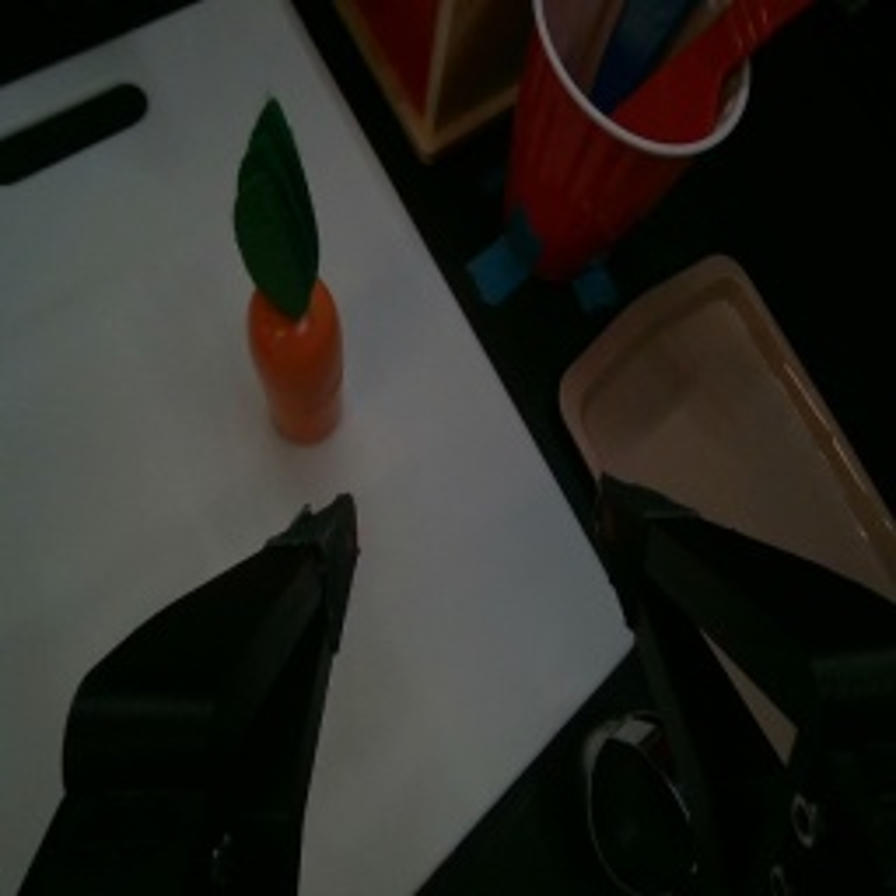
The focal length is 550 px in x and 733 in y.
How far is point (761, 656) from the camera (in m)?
0.081
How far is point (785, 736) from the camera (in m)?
0.290
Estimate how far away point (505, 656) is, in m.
0.272
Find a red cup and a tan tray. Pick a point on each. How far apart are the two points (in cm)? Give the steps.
Red cup: at (579, 180), depth ≈ 25.5 cm
Tan tray: at (694, 393), depth ≈ 33.2 cm
Offset in the image plane ≈ 11.2 cm
Depth offset = 33.2 - 25.5 = 7.7 cm
Distance = √(offset in the image plane² + depth offset²) = √(11.2² + 7.7²) = 13.6 cm
